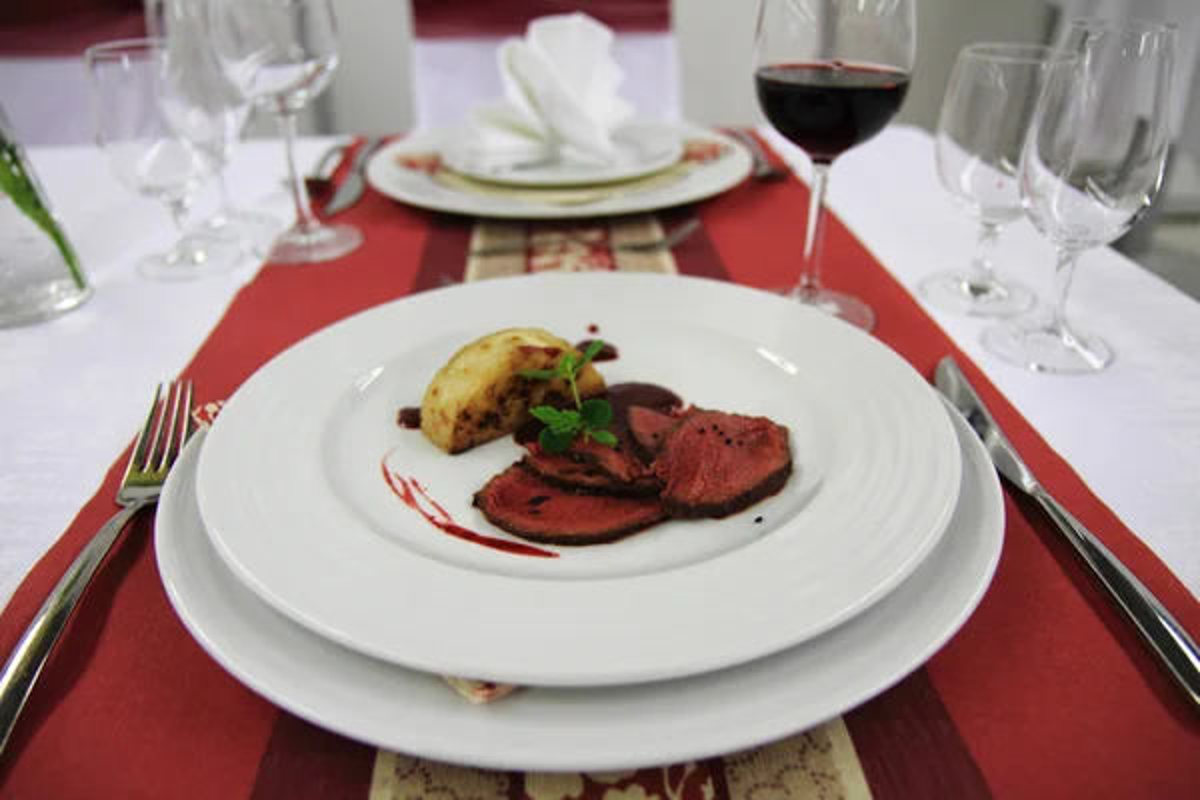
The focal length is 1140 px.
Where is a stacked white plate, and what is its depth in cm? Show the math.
Pixel: (595, 611)
Edges: (163, 551), (997, 527)
Apparent size = √((997 − 163)² + (551 − 527)²) = 834 px
Actual size ≈ 27.6 cm
Distance from the camera = focal length × actual size / apparent size = 1140 × 27.6 / 834 = 37.7 cm
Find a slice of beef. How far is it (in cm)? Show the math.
Pixel: (561, 511)
Edges: (475, 499), (665, 519)
Apparent size = √((665 − 475)² + (519 − 499)²) = 191 px
Actual size ≈ 7.0 cm
Distance from the camera = focal length × actual size / apparent size = 1140 × 7.0 / 191 = 41.8 cm
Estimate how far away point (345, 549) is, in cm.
38.5
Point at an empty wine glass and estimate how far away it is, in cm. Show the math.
Pixel: (1091, 169)
Edges: (1039, 369), (1127, 25)
Apparent size = √((1127 − 1039)² + (369 − 25)²) = 355 px
Actual size ≈ 15.9 cm
Distance from the camera = focal length × actual size / apparent size = 1140 × 15.9 / 355 = 51.1 cm
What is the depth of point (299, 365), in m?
0.50
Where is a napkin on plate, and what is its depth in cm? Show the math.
Pixel: (553, 97)
Edges: (487, 167), (611, 31)
Apparent size = √((611 − 487)² + (167 − 31)²) = 184 px
Actual size ≈ 12.8 cm
Distance from the camera = focal length × actual size / apparent size = 1140 × 12.8 / 184 = 79.3 cm
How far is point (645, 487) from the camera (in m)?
0.43
